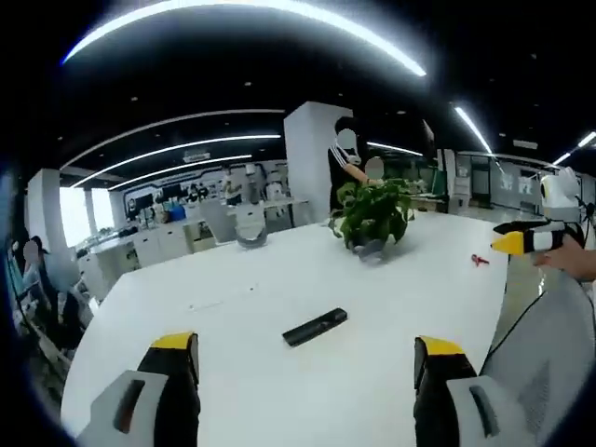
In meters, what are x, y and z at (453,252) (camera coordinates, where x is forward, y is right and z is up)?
(0.652, 0.603, -0.057)

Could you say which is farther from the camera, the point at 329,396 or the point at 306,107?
the point at 306,107

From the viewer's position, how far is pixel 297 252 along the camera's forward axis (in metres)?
0.85

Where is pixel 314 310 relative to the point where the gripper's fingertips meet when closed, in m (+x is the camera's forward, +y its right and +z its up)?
(0.332, 0.017, -0.123)

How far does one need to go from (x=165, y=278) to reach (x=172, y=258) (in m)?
1.88

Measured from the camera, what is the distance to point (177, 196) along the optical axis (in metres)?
3.91

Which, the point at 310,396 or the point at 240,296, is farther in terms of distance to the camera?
the point at 240,296

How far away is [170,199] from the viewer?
3849 millimetres

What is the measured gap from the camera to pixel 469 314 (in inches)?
12.77

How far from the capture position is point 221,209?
5.513ft

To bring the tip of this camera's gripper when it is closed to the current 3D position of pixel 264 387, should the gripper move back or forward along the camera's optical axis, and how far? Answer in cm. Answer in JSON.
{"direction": "forward", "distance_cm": 12.7}

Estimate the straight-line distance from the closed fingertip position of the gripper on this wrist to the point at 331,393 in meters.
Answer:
0.22

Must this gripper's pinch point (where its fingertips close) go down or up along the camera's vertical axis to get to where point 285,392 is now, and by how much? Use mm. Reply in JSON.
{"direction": "down", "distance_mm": 194}

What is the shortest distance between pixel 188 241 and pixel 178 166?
110.74 inches

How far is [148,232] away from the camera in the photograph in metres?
1.95

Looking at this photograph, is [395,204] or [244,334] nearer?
[244,334]

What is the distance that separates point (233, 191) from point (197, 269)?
3.57 metres

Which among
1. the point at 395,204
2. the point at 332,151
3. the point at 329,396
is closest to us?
the point at 329,396

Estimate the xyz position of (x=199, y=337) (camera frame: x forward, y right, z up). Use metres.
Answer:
(0.364, -0.252, -0.228)

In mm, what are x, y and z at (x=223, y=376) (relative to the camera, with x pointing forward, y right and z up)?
(267, -153, -248)

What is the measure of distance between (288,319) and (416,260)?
0.51 metres

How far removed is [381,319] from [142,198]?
5380 mm

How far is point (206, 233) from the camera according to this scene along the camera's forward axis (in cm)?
283.7

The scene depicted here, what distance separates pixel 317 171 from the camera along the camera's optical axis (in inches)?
116.80

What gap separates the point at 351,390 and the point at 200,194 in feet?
16.22

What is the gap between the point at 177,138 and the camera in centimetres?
306.3

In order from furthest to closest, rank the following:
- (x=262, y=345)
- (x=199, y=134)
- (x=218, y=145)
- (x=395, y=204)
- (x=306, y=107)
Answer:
(x=218, y=145) → (x=199, y=134) → (x=306, y=107) → (x=395, y=204) → (x=262, y=345)
